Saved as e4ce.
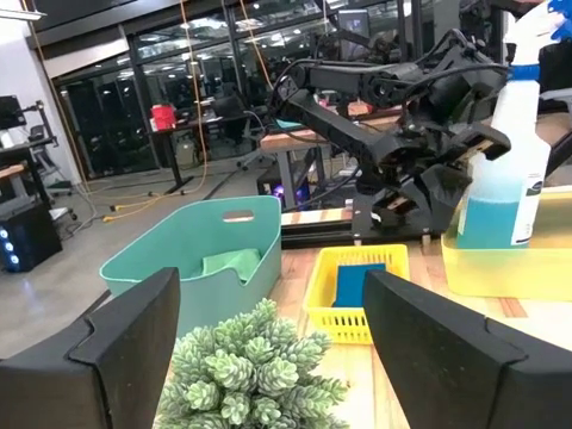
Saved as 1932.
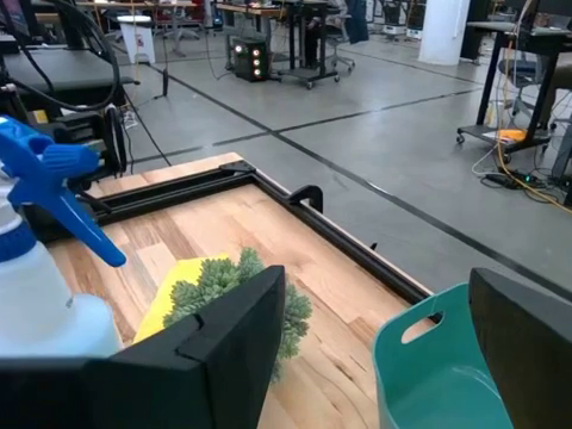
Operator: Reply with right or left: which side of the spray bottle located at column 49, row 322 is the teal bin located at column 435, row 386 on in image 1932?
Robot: right
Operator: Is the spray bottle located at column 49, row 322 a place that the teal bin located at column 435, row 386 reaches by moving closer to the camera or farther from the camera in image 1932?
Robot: closer
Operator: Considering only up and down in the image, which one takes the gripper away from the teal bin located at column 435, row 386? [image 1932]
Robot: up
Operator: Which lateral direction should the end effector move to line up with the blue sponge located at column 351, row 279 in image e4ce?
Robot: right
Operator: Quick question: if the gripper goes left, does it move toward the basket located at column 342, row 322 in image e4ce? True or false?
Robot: False
